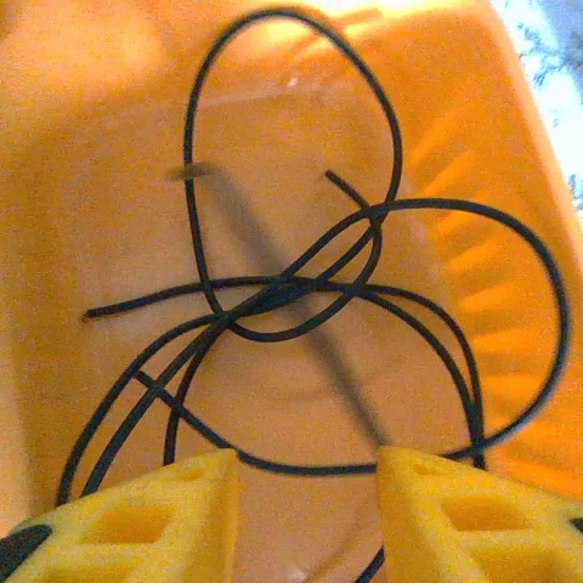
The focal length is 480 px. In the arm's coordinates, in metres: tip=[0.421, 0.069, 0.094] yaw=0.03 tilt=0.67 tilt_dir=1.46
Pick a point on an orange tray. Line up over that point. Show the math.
Orange tray: pixel (21, 182)
Spot straight below the gripper: (284, 439)
Error right in the image ≈ -0.087 m
Error up in the image ≈ 0.085 m
Image right, in the arm's axes = (cos(yaw), sin(yaw)) = (cos(0.03), sin(0.03)) = (1.000, 0.030)
Image up, in the arm's axes = (-sin(yaw), cos(yaw)) = (-0.030, 1.000)
Move = error right × image right + error up × image up = -0.087 × (1.000, 0.030) + 0.085 × (-0.030, 1.000) = (-0.090, 0.082) m
Target = tip + move = (0.421, 0.069) + (-0.090, 0.082) = (0.331, 0.151) m
Distance to move = √((-0.090)² + 0.082²) = 0.122 m
Lined up to begin with (within 0.02 m)? 0.122 ≥ 0.02, so no
